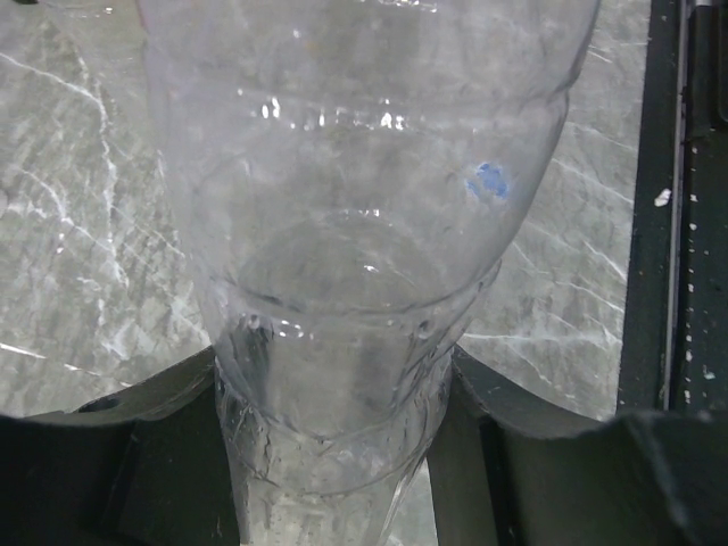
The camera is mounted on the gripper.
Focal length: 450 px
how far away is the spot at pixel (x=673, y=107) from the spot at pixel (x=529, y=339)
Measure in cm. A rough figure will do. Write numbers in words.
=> twenty-one centimetres
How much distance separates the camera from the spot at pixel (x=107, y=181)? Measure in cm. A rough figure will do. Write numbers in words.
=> thirty-two centimetres
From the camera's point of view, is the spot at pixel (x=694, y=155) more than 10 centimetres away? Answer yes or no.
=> yes
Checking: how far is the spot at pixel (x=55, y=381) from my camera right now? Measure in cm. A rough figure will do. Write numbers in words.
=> twenty-seven centimetres
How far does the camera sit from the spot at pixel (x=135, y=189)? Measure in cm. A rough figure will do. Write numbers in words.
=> thirty-one centimetres
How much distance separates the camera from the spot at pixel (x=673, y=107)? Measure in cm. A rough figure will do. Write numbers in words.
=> thirty-one centimetres
